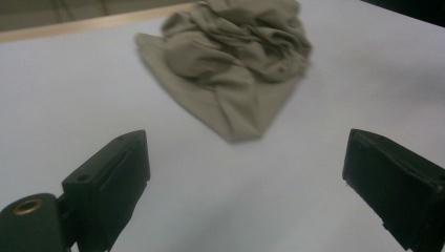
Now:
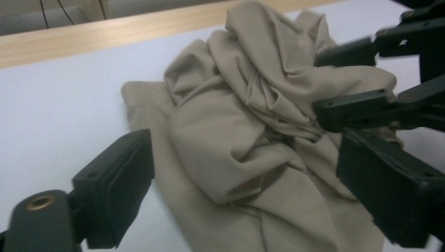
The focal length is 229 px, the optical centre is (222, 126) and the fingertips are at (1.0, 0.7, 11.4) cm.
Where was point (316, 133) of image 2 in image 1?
[248, 40]
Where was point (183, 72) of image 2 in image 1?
[171, 26]
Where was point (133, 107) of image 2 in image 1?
[142, 46]
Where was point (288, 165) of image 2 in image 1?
[232, 64]
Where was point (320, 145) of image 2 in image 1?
[251, 48]
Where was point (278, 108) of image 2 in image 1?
[223, 26]
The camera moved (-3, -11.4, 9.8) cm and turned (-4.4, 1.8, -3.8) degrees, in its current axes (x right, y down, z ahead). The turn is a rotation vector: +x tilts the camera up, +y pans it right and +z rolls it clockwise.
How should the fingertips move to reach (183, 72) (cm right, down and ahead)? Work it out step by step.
In image 1: (171, 26)
Lens distortion: small
Corrected for the turn = (171, 26) rotated by (4.4, -1.8, 3.8) degrees = (169, 0)
Parallax in y = 0 - 72 = -72 px
Pixels from centre = 0 - 126 = -126 px
Depth = (focal length * move down - pixels from centre * move ahead) / parallax = (229 * (-11.4) - (-126) * 9.8) / (-72) = (-2610.6 - (-1234.8)) / (-72) = -1375.8 / (-72) = 19.1 cm
Right of the camera = (x - centre x) * depth / focal length = (183 - 222) * 19.1 / 229 = -3.3 cm
Down from the camera = (y - centre y) * depth / focal length = (72 - 126) * 19.1 / 229 = -4.5 cm
From the fingertips = (right, down, depth) - fingertips = (-3.3, -4.5, 19.1) - (1.0, 0.7, 11.4) = (-4.3, -5.2, 7.7) cm
If I closed now, would that point be between the fingertips? no
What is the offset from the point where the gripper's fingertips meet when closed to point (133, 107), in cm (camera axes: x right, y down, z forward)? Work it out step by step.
In image 1: (142, 46)
Lens distortion: small
Corrected for the turn = (142, 46) rotated by (4.4, -1.8, 3.8) degrees = (137, 19)
Parallax in y = 19 - 107 = -88 px
Pixels from centre = 19 - 126 = -107 px
Depth = (focal length * move down - pixels from centre * move ahead) / parallax = (229 * (-11.4) - (-107) * 9.8) / (-88) = (-2610.6 - (-1048.6)) / (-88) = -1562 / (-88) = 17.8 cm
Right of the camera = (x - centre x) * depth / focal length = (133 - 222) * 17.8 / 229 = -6.9 cm
Down from the camera = (y - centre y) * depth / focal length = (107 - 126) * 17.8 / 229 = -1.5 cm
From the fingertips = (right, down, depth) - fingertips = (-6.9, -1.5, 17.8) - (1.0, 0.7, 11.4) = (-7.9, -2.2, 6.4) cm
If I closed now, would that point be between the fingertips? no
